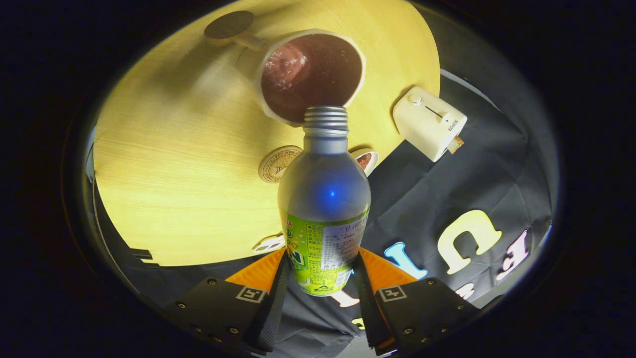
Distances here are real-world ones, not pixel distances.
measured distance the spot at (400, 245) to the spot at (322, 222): 69 centimetres.
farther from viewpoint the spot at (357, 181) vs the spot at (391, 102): The spot at (391, 102).
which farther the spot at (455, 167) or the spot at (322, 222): The spot at (455, 167).
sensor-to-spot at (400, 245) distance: 61 centimetres.
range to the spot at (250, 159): 26 centimetres.
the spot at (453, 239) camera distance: 49 centimetres.
